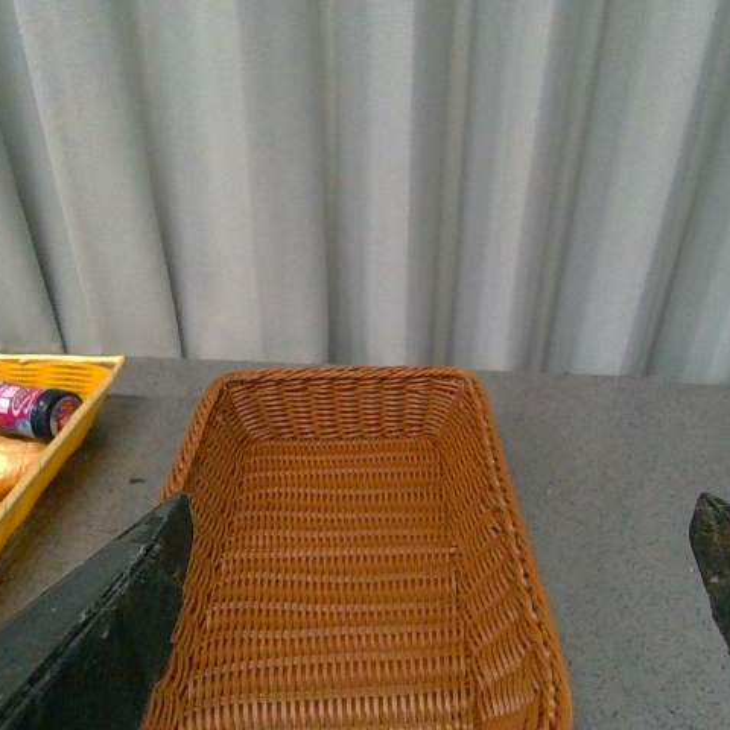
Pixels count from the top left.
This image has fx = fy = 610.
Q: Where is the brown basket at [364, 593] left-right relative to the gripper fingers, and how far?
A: 0.7 in to the left
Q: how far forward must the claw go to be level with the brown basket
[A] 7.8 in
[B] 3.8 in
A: A
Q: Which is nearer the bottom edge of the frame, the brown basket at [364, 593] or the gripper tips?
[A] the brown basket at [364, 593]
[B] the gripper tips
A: A
